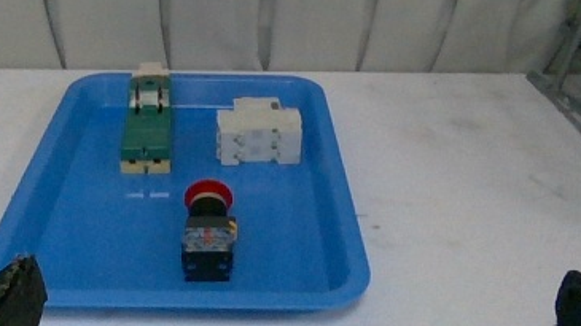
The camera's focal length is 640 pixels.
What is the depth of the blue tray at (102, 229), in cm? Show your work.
Real size ≈ 26.7 cm
Edges: (16, 189), (348, 193)
Size in pixels = √((348 − 16)² + (193 − 189)²) = 332 px
Distance from the camera = focal length × real size / size in pixels = 640 × 26.7 / 332 = 51.5 cm
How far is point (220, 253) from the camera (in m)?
0.450
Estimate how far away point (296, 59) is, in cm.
74.9
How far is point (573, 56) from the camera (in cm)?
66.5
